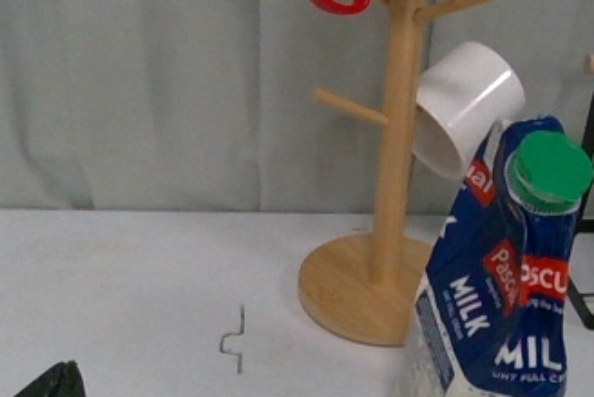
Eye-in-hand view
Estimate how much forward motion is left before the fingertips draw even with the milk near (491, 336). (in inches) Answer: approximately 6.6 in
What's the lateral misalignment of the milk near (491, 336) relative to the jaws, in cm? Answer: 7.4 cm right
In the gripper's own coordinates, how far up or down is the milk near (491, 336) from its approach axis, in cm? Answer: 13.1 cm down
